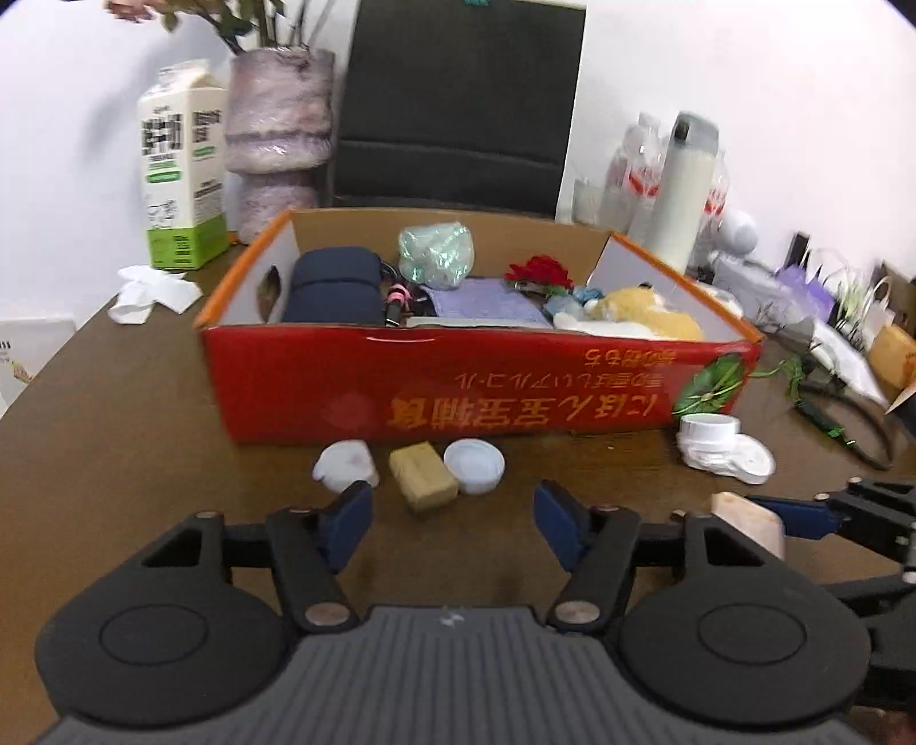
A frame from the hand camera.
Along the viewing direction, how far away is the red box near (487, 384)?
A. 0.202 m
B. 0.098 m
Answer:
A
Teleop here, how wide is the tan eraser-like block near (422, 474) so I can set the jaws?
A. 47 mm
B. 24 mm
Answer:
B
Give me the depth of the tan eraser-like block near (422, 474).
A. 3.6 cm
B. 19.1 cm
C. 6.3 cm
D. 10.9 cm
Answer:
B
